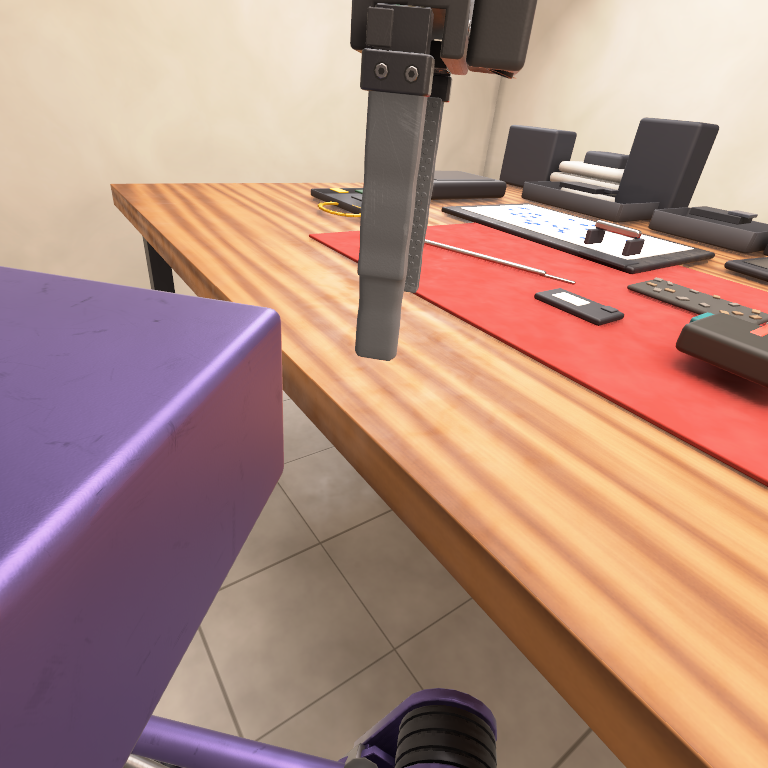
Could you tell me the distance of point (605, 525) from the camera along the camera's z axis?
1.061ft

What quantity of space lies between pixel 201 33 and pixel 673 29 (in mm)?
1964

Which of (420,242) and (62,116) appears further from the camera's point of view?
(62,116)

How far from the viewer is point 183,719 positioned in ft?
2.77

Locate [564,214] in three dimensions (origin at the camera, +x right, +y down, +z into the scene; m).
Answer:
(0.478, -0.449, 1.254)

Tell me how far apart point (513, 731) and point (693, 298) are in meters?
0.82

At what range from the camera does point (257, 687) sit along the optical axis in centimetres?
89.9

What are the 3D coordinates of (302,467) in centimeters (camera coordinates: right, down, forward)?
(-24.8, 25.4, 143.9)

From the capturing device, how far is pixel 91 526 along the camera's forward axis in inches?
3.48

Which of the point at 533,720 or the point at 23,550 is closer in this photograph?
the point at 23,550

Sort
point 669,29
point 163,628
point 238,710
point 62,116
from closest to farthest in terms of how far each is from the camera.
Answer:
1. point 163,628
2. point 238,710
3. point 62,116
4. point 669,29

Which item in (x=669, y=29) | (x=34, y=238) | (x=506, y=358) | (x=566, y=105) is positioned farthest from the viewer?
(x=566, y=105)

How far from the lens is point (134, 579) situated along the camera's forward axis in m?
0.11

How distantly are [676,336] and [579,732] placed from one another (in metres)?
0.76

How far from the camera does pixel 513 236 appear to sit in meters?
1.04

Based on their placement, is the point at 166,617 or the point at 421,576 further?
the point at 421,576

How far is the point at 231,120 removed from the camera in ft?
6.74

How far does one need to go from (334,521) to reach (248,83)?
6.147 ft

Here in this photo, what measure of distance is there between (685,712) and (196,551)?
9.46 inches

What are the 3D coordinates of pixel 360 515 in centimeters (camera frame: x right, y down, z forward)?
(-6.4, 36.0, 129.4)

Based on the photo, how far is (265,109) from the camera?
2.11m

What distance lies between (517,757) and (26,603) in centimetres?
103.2

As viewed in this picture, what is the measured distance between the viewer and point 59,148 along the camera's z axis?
176.7cm
